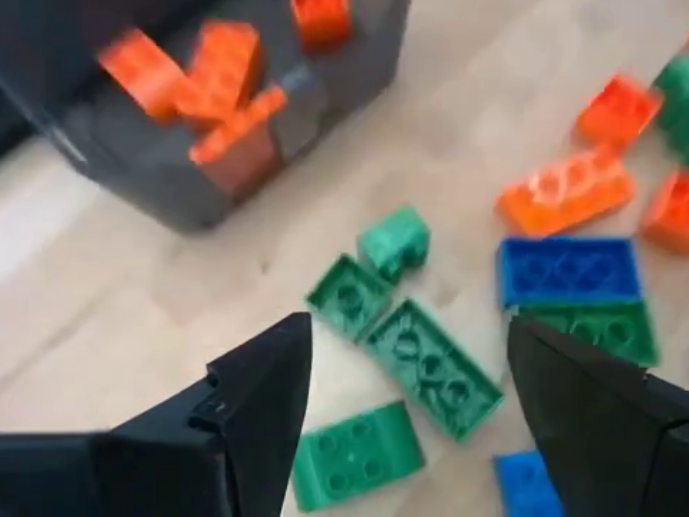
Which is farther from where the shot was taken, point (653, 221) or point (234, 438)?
point (653, 221)

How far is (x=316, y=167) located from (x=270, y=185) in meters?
0.030

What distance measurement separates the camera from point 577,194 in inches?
9.62

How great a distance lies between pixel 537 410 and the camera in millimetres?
89

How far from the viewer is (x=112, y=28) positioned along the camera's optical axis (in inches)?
10.97

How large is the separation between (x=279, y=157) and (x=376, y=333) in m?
0.113

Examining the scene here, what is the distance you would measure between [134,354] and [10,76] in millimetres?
159

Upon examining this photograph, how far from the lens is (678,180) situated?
0.239 meters

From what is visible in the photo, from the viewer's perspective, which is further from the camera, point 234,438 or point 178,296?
point 178,296

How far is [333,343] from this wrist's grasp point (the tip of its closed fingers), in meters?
0.140

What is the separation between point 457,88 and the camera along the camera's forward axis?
0.964ft

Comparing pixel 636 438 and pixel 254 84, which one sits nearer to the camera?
pixel 636 438

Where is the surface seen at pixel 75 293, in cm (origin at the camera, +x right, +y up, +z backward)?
(-15.0, -2.0, -26.6)

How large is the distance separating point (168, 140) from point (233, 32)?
0.077 meters

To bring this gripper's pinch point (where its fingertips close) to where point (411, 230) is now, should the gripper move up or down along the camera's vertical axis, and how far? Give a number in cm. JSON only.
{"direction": "up", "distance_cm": 3.4}

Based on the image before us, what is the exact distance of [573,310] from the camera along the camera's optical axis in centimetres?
22.2

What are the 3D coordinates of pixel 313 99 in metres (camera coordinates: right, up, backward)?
(-0.016, 0.084, -0.247)

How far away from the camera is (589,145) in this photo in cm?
27.3

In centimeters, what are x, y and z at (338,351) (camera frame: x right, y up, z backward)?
(-0.3, -4.8, -24.4)

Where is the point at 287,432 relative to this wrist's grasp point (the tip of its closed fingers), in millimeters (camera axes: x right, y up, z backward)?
(-26, -13, 20)

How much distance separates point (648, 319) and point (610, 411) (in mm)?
184

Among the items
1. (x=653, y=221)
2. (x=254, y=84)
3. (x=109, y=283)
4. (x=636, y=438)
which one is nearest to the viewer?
(x=636, y=438)

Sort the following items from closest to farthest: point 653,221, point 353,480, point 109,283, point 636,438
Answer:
1. point 636,438
2. point 353,480
3. point 653,221
4. point 109,283

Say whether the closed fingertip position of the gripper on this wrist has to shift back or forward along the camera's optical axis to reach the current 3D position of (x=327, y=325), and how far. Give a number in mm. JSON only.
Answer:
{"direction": "forward", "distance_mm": 140}

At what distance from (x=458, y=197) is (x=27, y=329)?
25.1cm

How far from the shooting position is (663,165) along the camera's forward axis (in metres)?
0.263

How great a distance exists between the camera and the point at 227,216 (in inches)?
10.68
